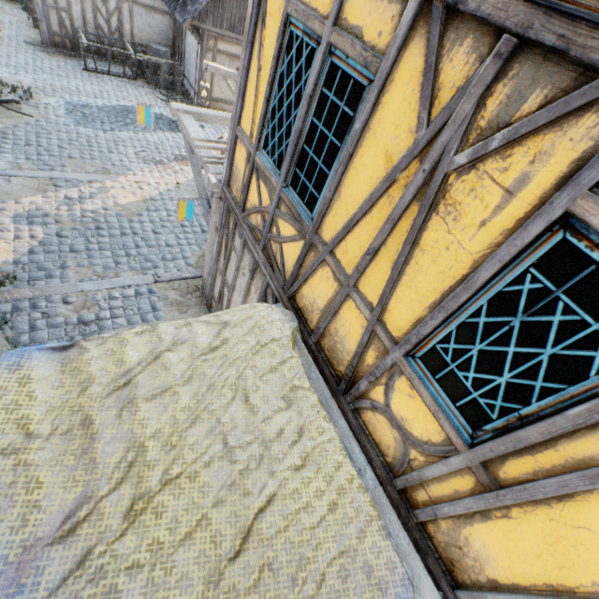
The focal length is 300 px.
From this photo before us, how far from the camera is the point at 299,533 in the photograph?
6.98 feet

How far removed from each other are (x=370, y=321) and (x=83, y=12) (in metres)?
18.4

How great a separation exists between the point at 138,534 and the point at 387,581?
1.73 meters

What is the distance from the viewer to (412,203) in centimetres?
205

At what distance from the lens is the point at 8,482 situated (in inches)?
71.3

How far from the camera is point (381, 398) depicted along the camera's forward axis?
2.60 metres

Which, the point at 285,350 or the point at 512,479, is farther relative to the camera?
the point at 285,350

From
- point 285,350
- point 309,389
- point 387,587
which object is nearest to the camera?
point 387,587

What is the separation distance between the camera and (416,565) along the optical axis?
231 cm

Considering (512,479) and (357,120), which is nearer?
(512,479)

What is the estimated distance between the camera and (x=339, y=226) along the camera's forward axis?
2713 millimetres

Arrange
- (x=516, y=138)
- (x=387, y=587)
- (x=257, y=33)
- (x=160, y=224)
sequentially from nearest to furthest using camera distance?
(x=516, y=138), (x=387, y=587), (x=257, y=33), (x=160, y=224)

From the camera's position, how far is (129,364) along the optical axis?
2.49 m

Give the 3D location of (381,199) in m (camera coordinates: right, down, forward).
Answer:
(0.62, -0.76, 2.27)

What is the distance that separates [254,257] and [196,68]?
42.9ft

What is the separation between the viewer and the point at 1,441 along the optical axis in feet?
6.31

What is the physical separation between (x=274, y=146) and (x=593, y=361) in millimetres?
3311

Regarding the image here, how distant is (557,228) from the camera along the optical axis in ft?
4.68

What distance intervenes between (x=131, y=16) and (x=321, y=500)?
19.3 m

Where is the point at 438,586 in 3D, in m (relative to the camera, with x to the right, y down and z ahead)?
(1.10, 2.27, 2.37)

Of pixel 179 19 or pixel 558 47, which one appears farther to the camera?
pixel 179 19

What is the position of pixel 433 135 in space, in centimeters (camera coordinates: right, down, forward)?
(82, -101, 183)

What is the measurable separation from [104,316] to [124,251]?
196 centimetres
